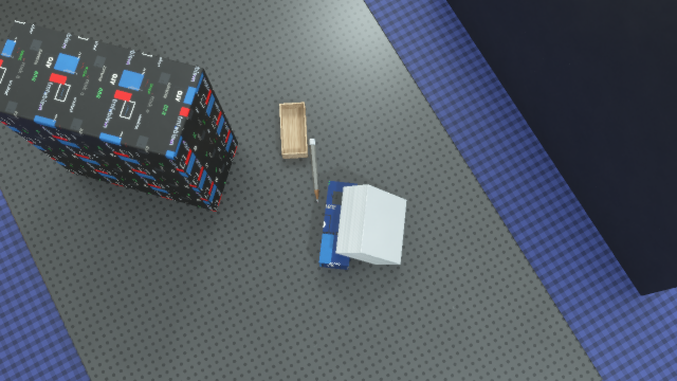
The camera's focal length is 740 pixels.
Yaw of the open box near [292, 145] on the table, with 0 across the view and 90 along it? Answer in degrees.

86 degrees

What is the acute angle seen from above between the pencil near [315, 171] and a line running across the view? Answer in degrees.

84 degrees

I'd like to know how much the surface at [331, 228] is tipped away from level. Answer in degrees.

0 degrees

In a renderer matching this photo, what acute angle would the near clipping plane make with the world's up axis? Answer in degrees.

76 degrees

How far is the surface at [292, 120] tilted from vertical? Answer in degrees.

90 degrees

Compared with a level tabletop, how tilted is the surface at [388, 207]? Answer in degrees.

49 degrees

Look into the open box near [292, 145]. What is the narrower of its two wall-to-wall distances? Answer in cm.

3.0 centimetres

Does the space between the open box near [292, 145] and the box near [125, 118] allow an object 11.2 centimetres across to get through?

no

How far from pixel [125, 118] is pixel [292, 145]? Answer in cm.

29.5 centimetres

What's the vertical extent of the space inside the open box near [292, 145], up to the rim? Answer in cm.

1.8 centimetres

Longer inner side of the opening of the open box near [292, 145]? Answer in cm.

6.6 centimetres

